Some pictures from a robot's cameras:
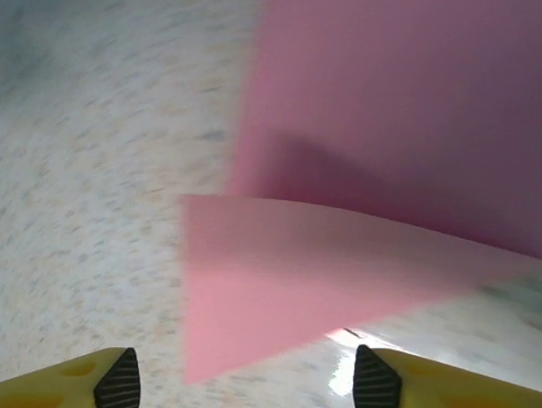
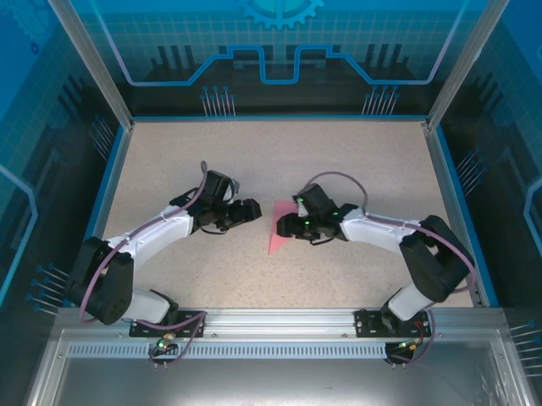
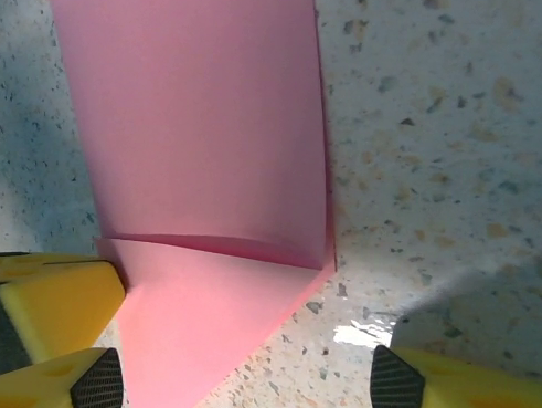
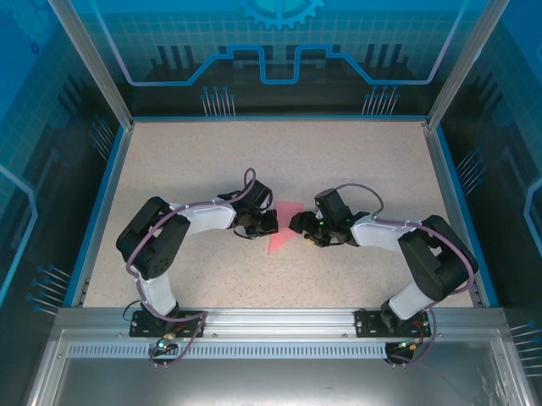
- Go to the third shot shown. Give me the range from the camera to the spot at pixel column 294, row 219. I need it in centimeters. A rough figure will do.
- About 10 cm.
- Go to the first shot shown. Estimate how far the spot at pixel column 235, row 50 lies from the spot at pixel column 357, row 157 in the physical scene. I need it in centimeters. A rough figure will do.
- About 6 cm.
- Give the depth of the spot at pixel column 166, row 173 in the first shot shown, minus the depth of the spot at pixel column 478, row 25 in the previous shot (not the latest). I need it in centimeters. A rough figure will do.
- 9 cm.
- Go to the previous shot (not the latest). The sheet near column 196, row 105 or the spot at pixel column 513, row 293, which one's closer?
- The spot at pixel column 513, row 293.
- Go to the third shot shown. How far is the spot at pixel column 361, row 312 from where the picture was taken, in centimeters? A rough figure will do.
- About 10 cm.
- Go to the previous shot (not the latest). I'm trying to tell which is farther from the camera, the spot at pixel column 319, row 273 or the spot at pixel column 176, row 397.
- The spot at pixel column 176, row 397.
